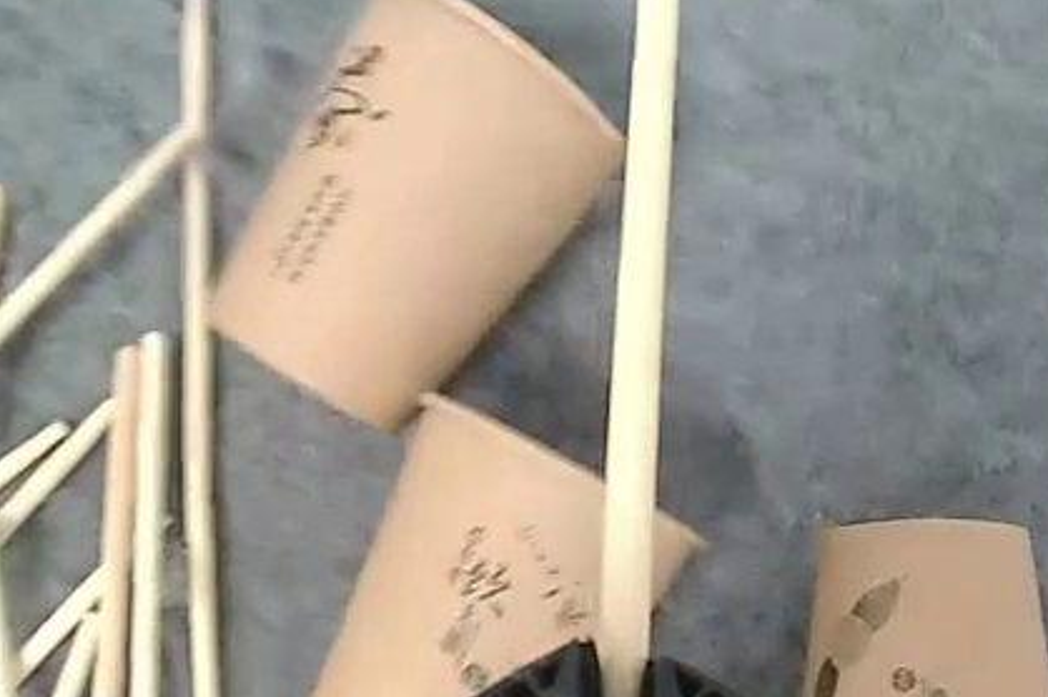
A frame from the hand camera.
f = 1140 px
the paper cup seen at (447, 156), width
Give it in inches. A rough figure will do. ~2 in
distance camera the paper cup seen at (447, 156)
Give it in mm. ~240 mm
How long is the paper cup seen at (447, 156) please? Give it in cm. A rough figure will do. ~9 cm
